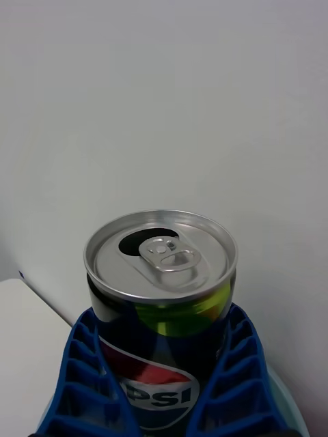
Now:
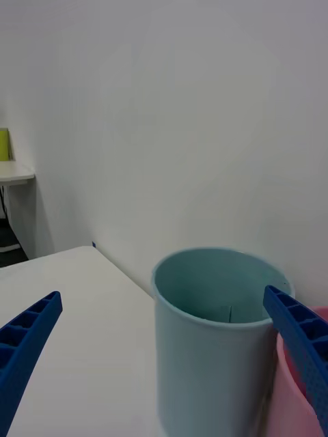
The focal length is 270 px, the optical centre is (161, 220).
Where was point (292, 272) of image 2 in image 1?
[291, 362]
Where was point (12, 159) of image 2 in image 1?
out of view
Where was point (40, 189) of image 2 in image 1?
out of view
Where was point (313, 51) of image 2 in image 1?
out of view
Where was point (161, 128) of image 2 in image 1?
[57, 124]
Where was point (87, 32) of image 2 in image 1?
out of view
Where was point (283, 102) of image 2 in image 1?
[249, 63]
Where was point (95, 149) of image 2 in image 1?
out of view
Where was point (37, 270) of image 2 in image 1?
out of view
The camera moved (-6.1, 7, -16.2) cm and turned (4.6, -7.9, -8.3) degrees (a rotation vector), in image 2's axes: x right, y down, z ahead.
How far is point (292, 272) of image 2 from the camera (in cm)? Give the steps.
Same point in image 1: (291, 362)
Lens distortion: small
Without the rotation = (291, 362) rotated by (-4.6, 7.9, 8.3) degrees = (322, 427)
Disparity in y = 427 − 272 = 155 px
Pixels from centre = 427 − 220 = 207 px
Depth = (focal length × move down − pixels from centre × move ahead) / disparity = (270 × 7 − 207 × (-16.2)) / 155 = (1890 − (-3353.4)) / 155 = 5243.4 / 155 = 33.8 cm
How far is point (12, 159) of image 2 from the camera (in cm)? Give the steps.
Same point in image 1: out of view, so can't triangulate
Depth ≈ 179.1 cm
